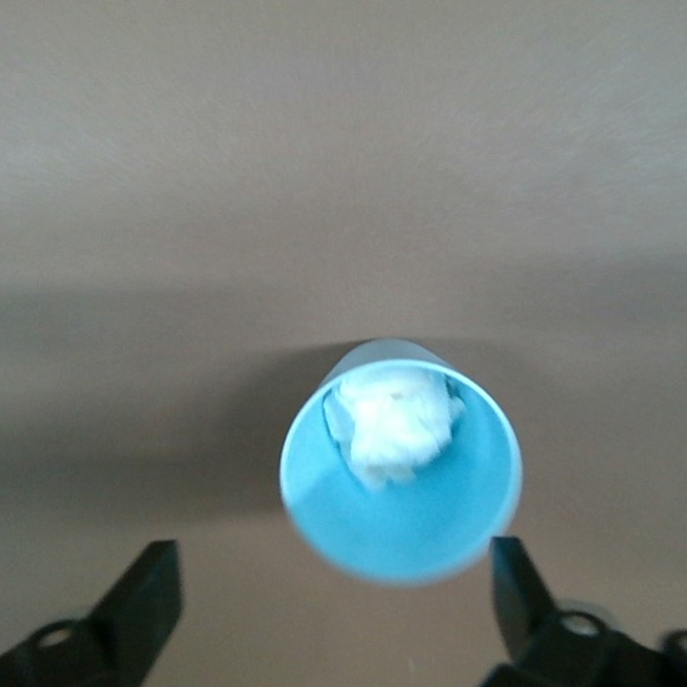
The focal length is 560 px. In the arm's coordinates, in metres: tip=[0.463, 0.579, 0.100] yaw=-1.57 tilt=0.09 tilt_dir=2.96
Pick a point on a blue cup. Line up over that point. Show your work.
Blue cup: at (415, 533)
Going straight down, the gripper lands at: (351, 453)
Gap right in the image ≈ 0.026 m
Gap up in the image ≈ -0.018 m
Image right, in the arm's axes = (cos(yaw), sin(yaw)) = (cos(-1.57), sin(-1.57)) = (0.001, -1.000)
Image up, in the arm's axes = (-sin(yaw), cos(yaw)) = (1.000, 0.001)
Move = gap right · image right + gap up · image up = 0.026 · (0.001, -1.000) + (-0.018) · (1.000, 0.001) = (-0.018, -0.026) m
New position = tip + move = (0.463, 0.579) + (-0.018, -0.026) = (0.445, 0.553) m
Distance to move = √((-0.018)² + (-0.026)²) = 0.032 m
Lined up before moving (within 0.02 m)? 0.032 ≥ 0.02, so no
